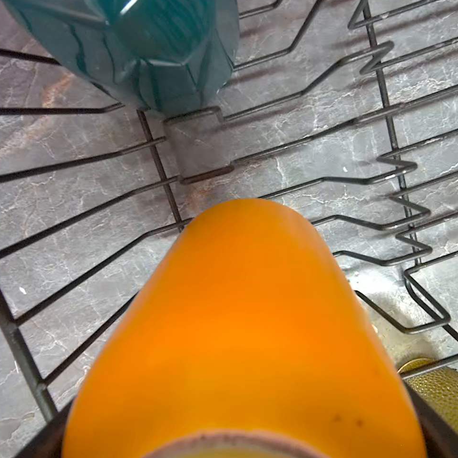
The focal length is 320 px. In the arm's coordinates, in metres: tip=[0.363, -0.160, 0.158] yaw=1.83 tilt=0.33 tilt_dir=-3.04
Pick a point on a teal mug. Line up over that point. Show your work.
Teal mug: pixel (134, 22)
Spot straight below the gripper: (231, 260)
Offset right in the picture ≈ -0.028 m
Offset up in the picture ≈ 0.101 m
Picture right, in the arm's axes = (cos(yaw), sin(yaw)) = (cos(1.83), sin(1.83)) = (-0.256, 0.967)
Picture up, in the arm's axes = (-sin(yaw), cos(yaw)) = (-0.967, -0.256)
Move = offset right × picture right + offset up × picture up = -0.028 × (-0.256, 0.967) + 0.101 × (-0.967, -0.256) = (-0.090, -0.053) m
Goal = tip + move = (0.363, -0.160) + (-0.090, -0.053) = (0.273, -0.213) m
Length of the move = √((-0.090)² + (-0.053)²) = 0.104 m
Lined up before moving (within 0.02 m)? 0.104 ≥ 0.02, so no
